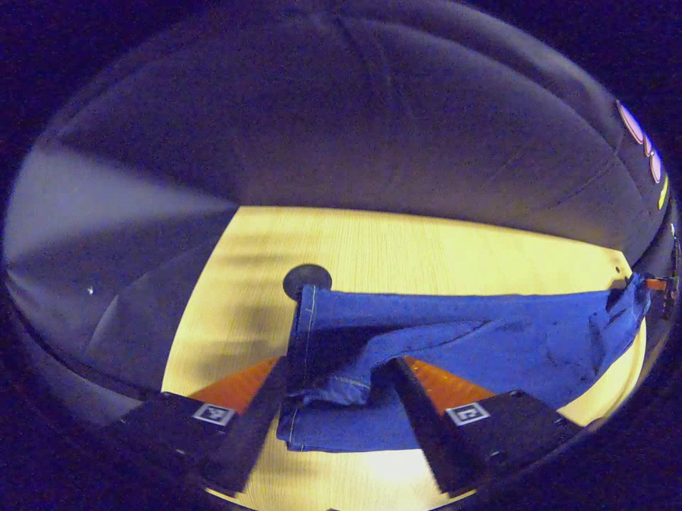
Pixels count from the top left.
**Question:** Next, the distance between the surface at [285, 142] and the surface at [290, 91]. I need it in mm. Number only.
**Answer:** 65

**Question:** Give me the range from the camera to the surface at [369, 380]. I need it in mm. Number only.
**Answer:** 165

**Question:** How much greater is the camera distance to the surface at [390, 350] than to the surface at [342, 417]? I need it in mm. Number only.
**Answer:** 44

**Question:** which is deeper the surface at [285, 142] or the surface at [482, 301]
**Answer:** surface at [482, 301]

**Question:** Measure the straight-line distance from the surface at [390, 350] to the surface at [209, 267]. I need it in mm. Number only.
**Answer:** 238

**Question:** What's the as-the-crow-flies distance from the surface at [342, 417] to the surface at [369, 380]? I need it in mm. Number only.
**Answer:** 46

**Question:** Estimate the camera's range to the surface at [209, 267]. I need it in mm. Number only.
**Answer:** 254

